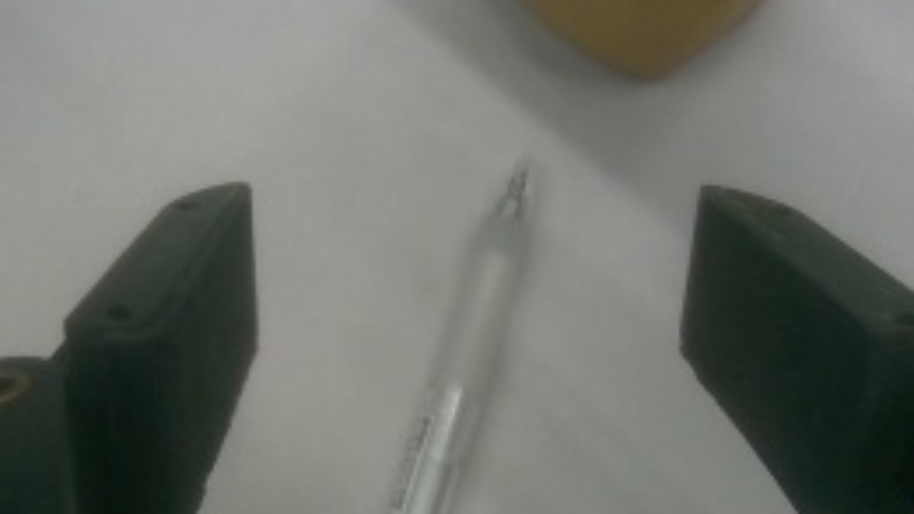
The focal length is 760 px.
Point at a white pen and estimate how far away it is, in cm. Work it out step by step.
Pixel: (446, 424)
Edges: (431, 377), (485, 392)
Size in the image = √((485 − 431)² + (392 − 377)²) = 56 px
True size ≈ 1.2 cm
Distance from the camera = focal length × true size / size in the image = 760 × 1.2 / 56 = 16.3 cm
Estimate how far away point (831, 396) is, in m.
0.072
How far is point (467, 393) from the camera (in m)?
0.157
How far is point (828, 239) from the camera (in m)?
0.084
